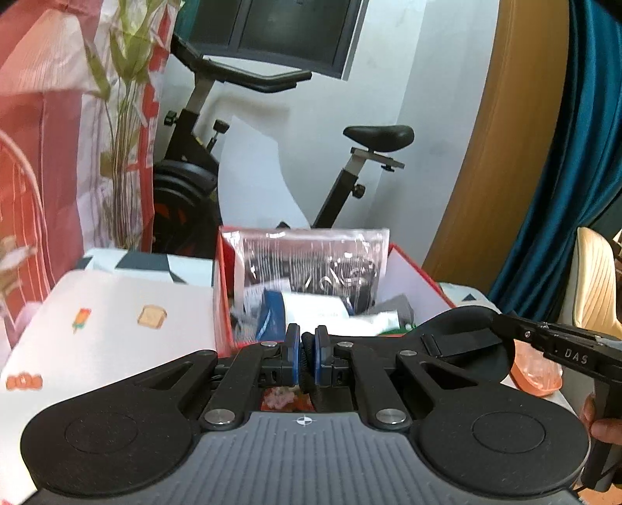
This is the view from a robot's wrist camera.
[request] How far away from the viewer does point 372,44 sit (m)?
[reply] Approximately 0.963 meters
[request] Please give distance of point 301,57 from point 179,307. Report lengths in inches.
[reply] Approximately 48.2 inches
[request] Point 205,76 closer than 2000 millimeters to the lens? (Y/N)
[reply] Y
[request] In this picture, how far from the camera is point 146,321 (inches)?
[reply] Approximately 14.8 inches
